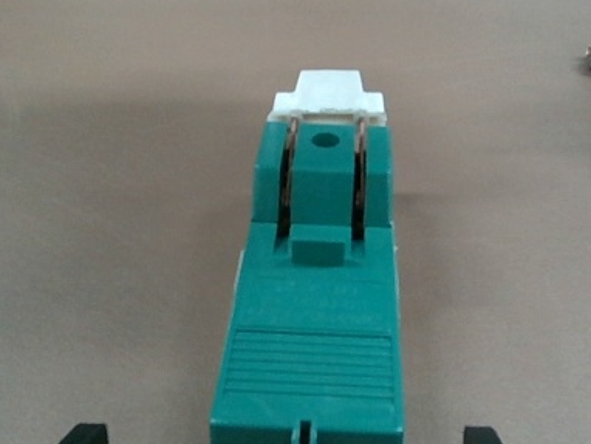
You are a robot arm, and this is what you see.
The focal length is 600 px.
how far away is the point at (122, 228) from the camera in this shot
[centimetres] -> Roughly 23.1 centimetres.
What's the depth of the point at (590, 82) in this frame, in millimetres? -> It's about 325 millimetres away.
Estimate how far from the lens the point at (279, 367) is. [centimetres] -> The camera is 14.2 centimetres from the point at (279, 367).
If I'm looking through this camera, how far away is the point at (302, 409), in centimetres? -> Close to 13.3 centimetres.
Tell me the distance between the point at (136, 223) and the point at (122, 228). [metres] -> The distance is about 0.005 metres.
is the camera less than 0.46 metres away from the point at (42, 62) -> Yes.
